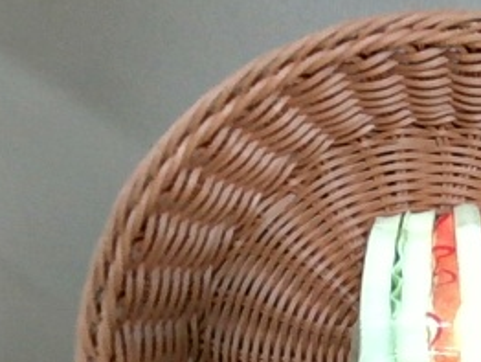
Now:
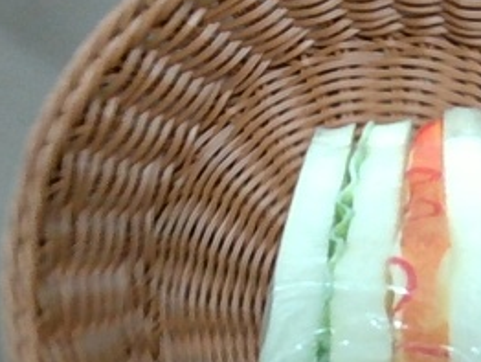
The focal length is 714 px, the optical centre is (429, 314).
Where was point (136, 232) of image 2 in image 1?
[197, 286]
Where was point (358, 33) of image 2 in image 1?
[415, 122]
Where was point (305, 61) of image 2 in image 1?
[365, 143]
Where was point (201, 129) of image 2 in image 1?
[263, 196]
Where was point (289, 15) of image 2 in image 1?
[358, 104]
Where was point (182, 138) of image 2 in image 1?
[247, 204]
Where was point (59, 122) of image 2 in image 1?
[148, 187]
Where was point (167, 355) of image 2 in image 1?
out of view
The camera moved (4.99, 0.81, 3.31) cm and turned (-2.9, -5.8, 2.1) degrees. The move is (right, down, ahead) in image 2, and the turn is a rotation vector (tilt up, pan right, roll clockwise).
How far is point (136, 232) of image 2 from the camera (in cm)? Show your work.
In image 1: (197, 286)
Lens distortion: small
Without the rotation = (197, 286) rotated by (2.9, 5.8, -2.1) degrees = (273, 258)
Shift in x = 273 − 136 = 137 px
Pixels from centre = 273 − 429 = -156 px
Depth = (focal length × move right − pixels from centre × move ahead) / shift = (714 × 4.99 − (-156) × 3.31) / 137 = (3562.86 − (-516.36)) / 137 = 4079.22 / 137 = 29.8 cm
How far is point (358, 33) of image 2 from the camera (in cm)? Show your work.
In image 1: (415, 122)
Lens distortion: small
Without the rotation = (415, 122) rotated by (2.9, 5.8, -2.1) degrees = (480, 81)
Shift in x = 480 − 358 = 122 px
Pixels from centre = 480 − 429 = 51 px
Depth = (focal length × move right − pixels from centre × move ahead) / shift = (714 × 4.99 − 51 × 3.31) / 122 = (3562.86 − 168.81) / 122 = 3394.05 / 122 = 27.8 cm
